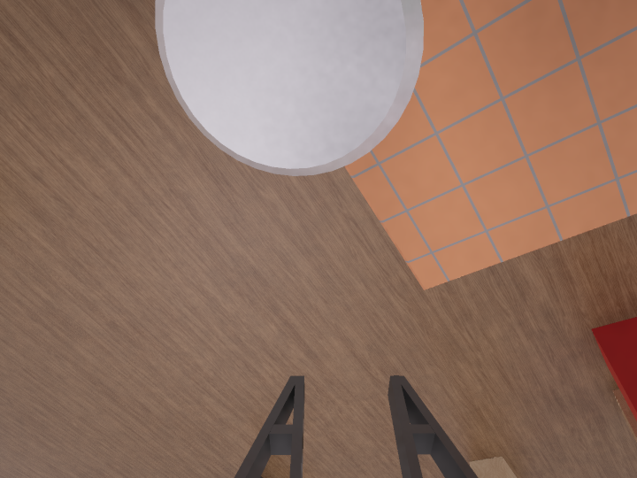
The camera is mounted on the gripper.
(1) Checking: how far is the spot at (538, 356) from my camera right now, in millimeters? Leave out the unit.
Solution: 1528
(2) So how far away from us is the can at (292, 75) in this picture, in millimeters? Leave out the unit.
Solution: 98
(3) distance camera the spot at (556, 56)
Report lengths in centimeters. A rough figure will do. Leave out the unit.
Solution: 19
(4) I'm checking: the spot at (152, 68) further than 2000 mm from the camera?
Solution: No.
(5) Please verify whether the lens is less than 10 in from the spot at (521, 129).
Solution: Yes.
